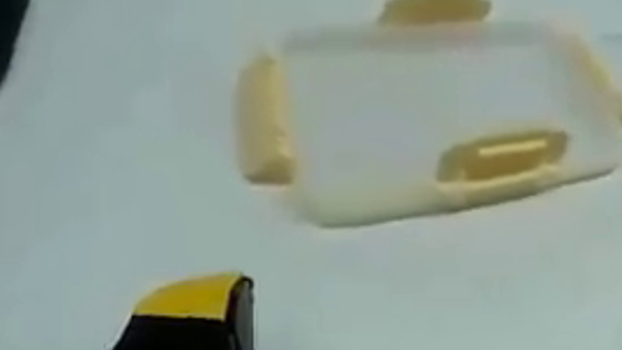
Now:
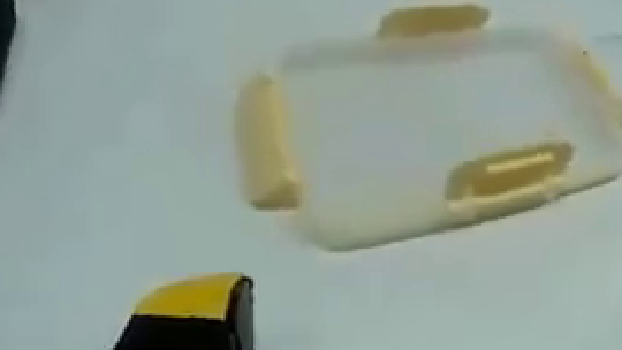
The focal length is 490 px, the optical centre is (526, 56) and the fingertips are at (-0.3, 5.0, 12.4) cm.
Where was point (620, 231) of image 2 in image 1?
[614, 223]
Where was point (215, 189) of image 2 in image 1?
[212, 165]
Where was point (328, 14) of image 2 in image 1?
[331, 3]
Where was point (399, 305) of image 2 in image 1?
[386, 284]
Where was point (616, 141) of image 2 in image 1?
[614, 135]
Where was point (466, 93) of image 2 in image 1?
[464, 81]
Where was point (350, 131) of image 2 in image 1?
[348, 112]
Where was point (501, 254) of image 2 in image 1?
[490, 239]
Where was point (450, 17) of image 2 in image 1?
[451, 7]
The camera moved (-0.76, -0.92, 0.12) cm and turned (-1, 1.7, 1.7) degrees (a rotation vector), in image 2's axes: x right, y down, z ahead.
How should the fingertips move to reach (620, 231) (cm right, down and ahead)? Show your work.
Same point in image 1: (614, 223)
Lens distortion: small
Corrected for the turn = (614, 223) rotated by (1, -1.7, -1.7) degrees = (603, 210)
Shift in y = 210 - 231 = -21 px
Pixels from centre = 210 - 56 = 154 px
Depth = (focal length × move down - pixels from centre × move ahead) / shift = (490 × (-0.92) - 154 × 0.12) / (-21) = (-450.8 - 18.48) / (-21) = -469.28 / (-21) = 22.3 cm
Right of the camera ≈ 4.6 cm
Down from the camera ≈ 8.5 cm
From the fingertips = (right, down, depth) - fingertips = (4.6, 8.5, 22.3) - (-0.3, 5.0, 12.4) = (4.9, 3.5, 9.9) cm
If I closed now, would that point be between the fingertips? no
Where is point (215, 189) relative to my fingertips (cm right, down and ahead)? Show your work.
Same point in image 1: (212, 165)
Lens distortion: too large to triangulate
Depth by eye ≈ 16.3 cm
Right of the camera ≈ -12.5 cm
Down from the camera ≈ 5.4 cm
From the fingertips = (right, down, depth) - fingertips = (-12.5, 5.4, 16.3) - (-0.3, 5.0, 12.4) = (-12.2, 0.4, 3.9) cm
If I closed now, would that point be between the fingertips? no
